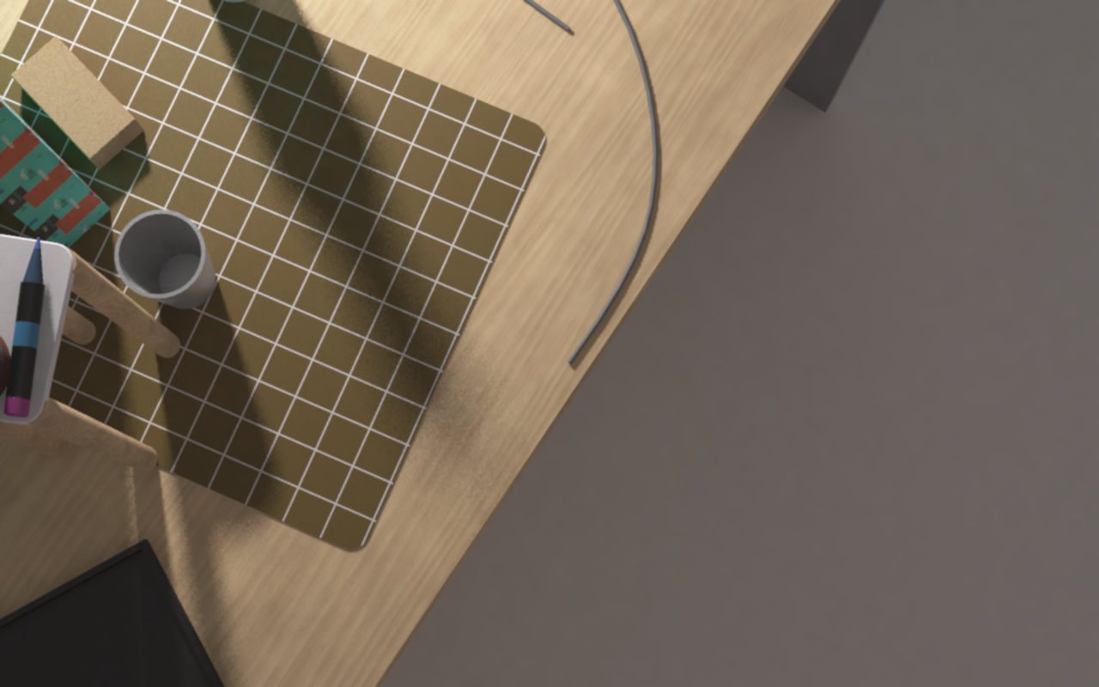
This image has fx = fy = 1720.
Prompt: Checking: how far is the box @ (77, 102) from my camera right now, in m? Roughly is fine. Answer in JSON.
Response: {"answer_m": 1.3}

Prompt: Give me the depth of the cup @ (166, 259). [m] Roughly is fine. Answer in JSON.
Response: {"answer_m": 1.4}

Prompt: depth of the spot at (938, 115)
[m] Roughly is fine. Answer in JSON.
Response: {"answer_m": 2.3}

Prompt: From this vantage point, how far off is the spot at (113, 595), in m? Roughly is fine. Answer in JSON.
Response: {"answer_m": 1.3}

